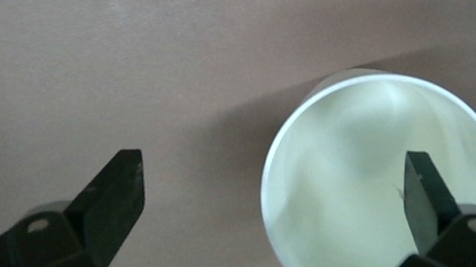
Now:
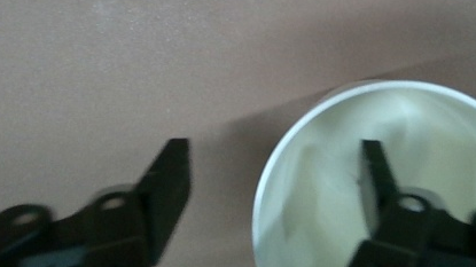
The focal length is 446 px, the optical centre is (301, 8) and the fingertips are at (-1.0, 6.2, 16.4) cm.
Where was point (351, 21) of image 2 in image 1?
[343, 15]
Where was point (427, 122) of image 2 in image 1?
[410, 107]
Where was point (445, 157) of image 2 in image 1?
[426, 136]
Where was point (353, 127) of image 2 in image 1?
[346, 110]
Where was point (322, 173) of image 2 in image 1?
[321, 156]
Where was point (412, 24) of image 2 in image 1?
[398, 18]
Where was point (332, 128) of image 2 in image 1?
[327, 111]
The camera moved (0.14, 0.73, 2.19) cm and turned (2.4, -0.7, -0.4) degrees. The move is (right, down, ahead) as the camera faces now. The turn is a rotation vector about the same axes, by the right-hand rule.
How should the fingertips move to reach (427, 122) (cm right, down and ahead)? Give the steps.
Same point in image 1: (410, 107)
Lens distortion: small
With the camera's turn undone = (410, 107) rotated by (-2.4, 0.7, 0.4) degrees = (416, 128)
Parallax in x = 416 - 427 = -11 px
Pixels from centre = 416 - 301 = 115 px
Depth = (focal length * move right - pixels from centre * move ahead) / parallax = (446 * 0.14 - 115 * 2.19) / (-11) = (62.44 - 251.85) / (-11) = -189.41 / (-11) = 17.2 cm
Right of the camera = (x - centre x) * depth / focal length = (427 - 301) * 17.2 / 446 = 4.9 cm
Down from the camera = (y - centre y) * depth / focal length = (122 - 8) * 17.2 / 446 = 4.4 cm
From the fingertips = (right, down, depth) - fingertips = (4.9, 4.4, 17.2) - (-1.0, 6.2, 16.4) = (5.9, -1.8, 0.8) cm
Would closing now pinch that exact spot? no
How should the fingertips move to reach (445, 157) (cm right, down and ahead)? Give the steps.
Same point in image 1: (426, 136)
Lens distortion: small, but the shift is too small to rely on once the turn is undone
Depth by eye: about 17.2 cm
Right of the camera = (x - centre x) * depth / focal length = (445 - 301) * 17.2 / 446 = 5.6 cm
Down from the camera = (y - centre y) * depth / focal length = (157 - 8) * 17.2 / 446 = 5.7 cm
From the fingertips = (right, down, depth) - fingertips = (5.6, 5.7, 17.2) - (-1.0, 6.2, 16.4) = (6.6, -0.5, 0.8) cm
Would closing now pinch that exact spot? no
